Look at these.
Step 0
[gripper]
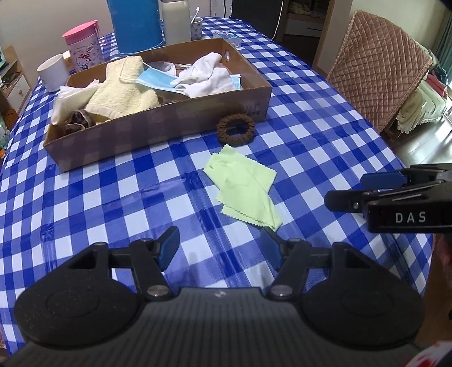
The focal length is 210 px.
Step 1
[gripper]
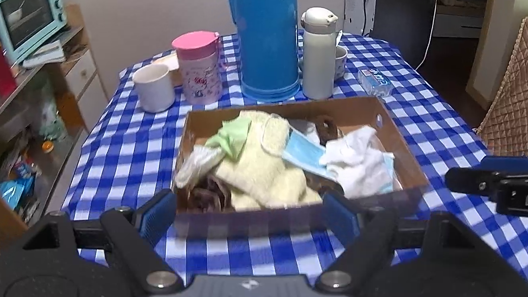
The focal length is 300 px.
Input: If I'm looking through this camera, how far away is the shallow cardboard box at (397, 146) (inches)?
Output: Looks like 16.5 in.
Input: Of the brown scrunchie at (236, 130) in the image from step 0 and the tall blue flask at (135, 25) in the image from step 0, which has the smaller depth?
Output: Looks like the brown scrunchie.
